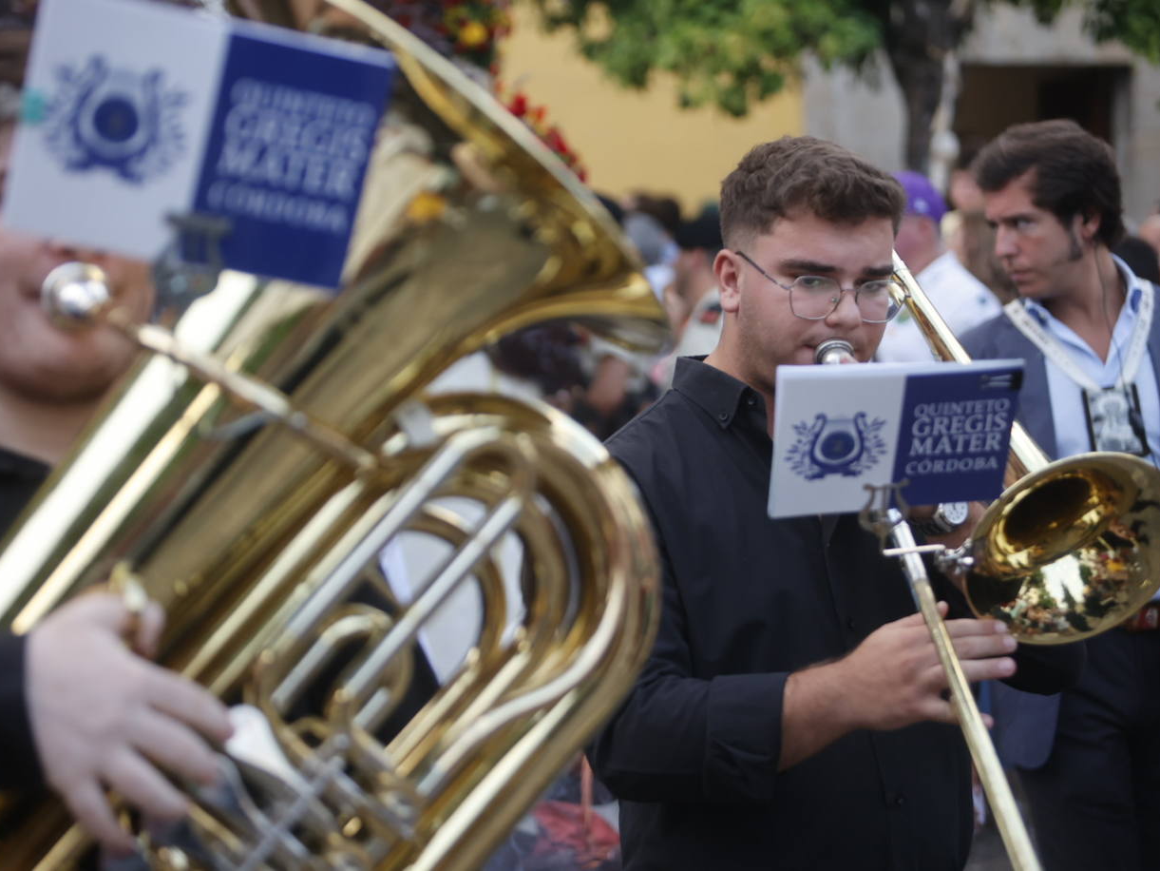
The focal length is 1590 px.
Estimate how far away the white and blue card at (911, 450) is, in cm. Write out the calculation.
Opposite edges: (772, 442), (1010, 437)
True span ≈ 30.8 cm
Apparent span = √((1010 - 772)² + (442 - 437)²) = 238 px
Distance from the camera = focal length · true span / apparent span = 1590 · 30.8 / 238 = 205.8 cm
